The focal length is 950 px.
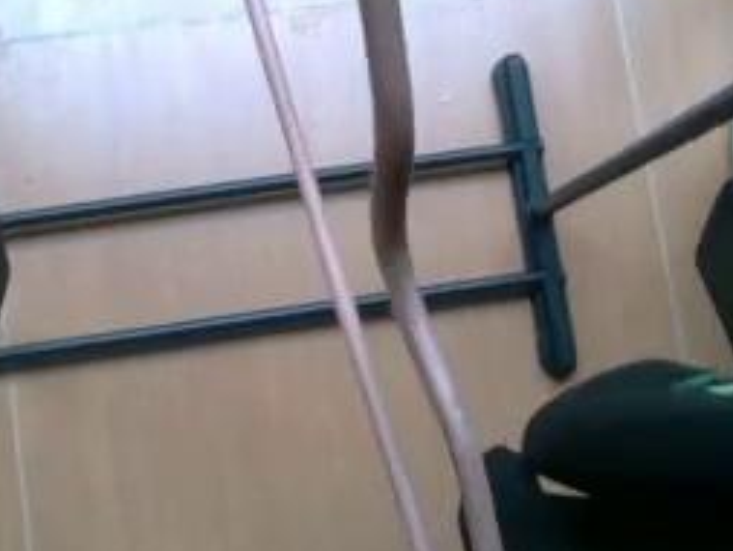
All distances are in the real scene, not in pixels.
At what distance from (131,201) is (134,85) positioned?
150mm

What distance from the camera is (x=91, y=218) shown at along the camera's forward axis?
1.140 metres

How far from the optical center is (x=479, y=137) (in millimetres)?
1196

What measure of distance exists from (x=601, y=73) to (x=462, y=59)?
0.179 metres

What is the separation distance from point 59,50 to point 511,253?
2.033 ft

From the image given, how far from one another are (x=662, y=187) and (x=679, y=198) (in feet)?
0.087

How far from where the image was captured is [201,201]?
1.154m

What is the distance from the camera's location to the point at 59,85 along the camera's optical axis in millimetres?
1151

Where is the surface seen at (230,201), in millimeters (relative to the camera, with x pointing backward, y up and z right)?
(-1161, 92, -173)

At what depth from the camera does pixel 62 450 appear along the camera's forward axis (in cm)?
111.8

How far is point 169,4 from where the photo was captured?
3.847 ft

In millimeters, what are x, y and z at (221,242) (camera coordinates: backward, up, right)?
(-1156, 42, -183)

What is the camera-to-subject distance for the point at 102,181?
1.146 metres

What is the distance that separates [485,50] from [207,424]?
22.92 inches

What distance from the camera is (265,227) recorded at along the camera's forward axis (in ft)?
3.815

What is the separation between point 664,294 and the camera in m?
1.216

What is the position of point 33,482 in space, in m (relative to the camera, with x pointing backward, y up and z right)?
(-1.111, -0.250, -0.404)
